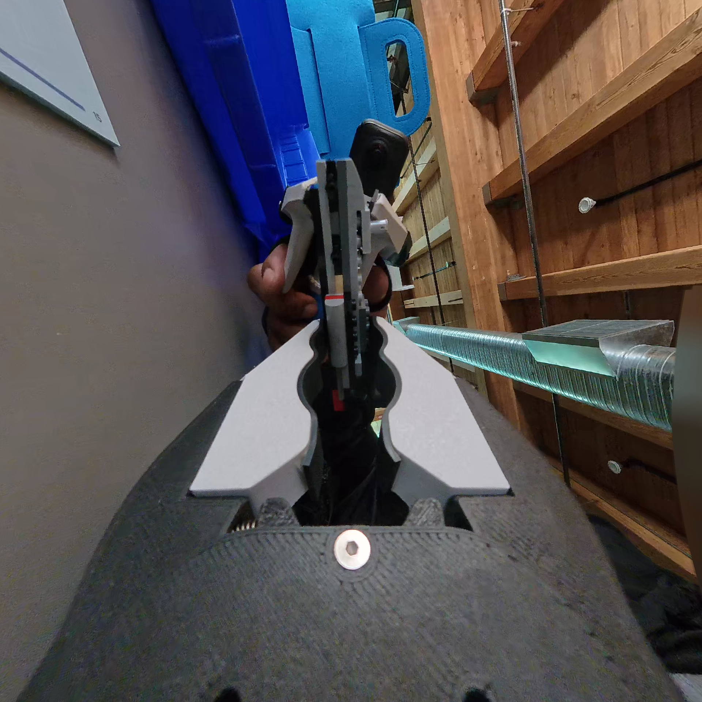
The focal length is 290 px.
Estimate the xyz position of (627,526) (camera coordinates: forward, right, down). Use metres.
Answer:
(2.788, 2.622, 1.660)

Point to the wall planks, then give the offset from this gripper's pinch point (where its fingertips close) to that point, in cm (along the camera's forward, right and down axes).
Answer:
(607,152), offset (228.2, 212.2, -162.6)

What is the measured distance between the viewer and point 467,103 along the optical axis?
3.589 meters

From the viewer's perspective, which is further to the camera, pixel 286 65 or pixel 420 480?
pixel 286 65

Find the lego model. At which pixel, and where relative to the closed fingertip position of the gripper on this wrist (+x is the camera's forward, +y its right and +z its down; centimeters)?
(342,265), offset (-3.2, -0.4, -1.8)

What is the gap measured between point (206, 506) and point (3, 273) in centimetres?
6.5

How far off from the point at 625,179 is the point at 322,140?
10.047ft

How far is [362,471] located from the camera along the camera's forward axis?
0.339m

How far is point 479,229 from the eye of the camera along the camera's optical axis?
3784mm

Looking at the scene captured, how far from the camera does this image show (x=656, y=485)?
105.77 inches

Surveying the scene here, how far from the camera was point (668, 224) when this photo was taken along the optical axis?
2.135m

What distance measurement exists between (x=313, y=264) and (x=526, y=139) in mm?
4218

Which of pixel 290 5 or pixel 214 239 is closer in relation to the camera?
pixel 214 239

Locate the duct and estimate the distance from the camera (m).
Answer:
[532, 364], 2.516 m

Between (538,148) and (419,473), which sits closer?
(419,473)

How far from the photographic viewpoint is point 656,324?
5.645ft

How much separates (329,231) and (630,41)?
11.738ft

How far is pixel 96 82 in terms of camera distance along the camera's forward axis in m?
0.109

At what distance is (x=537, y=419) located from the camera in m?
4.135

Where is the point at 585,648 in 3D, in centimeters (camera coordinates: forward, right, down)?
(4.0, 3.2, 4.1)
